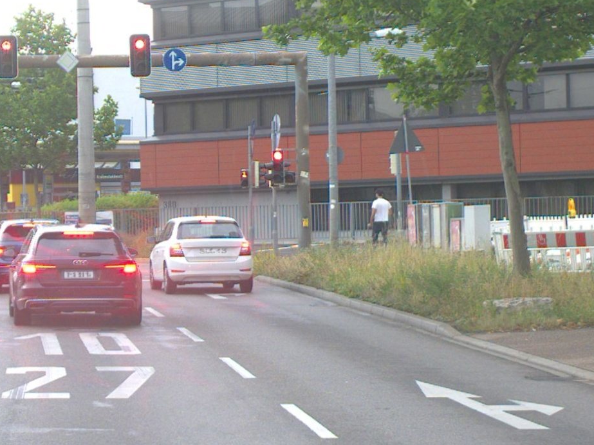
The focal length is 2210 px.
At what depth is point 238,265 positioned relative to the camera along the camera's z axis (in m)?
41.2

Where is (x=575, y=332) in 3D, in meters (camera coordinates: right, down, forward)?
(3.44, 1.36, 27.45)

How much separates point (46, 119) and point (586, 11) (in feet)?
154

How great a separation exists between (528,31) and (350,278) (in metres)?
12.0

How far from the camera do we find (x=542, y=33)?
3128cm

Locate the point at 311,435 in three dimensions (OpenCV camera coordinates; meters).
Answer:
(0.11, 1.51, 15.73)

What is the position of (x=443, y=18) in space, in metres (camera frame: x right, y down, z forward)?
(1.93, -2.69, 29.32)

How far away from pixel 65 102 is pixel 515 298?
159 feet

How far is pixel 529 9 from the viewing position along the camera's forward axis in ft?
94.6

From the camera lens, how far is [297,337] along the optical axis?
2783cm

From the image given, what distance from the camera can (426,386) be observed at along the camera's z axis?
20.1 metres

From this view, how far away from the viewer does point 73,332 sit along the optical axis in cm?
2815

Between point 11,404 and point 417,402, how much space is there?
3.39 metres

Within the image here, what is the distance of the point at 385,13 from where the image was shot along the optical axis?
30100mm

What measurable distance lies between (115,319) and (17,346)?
4.34m

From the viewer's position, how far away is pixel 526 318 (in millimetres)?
28681

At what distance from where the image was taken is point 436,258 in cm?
3916
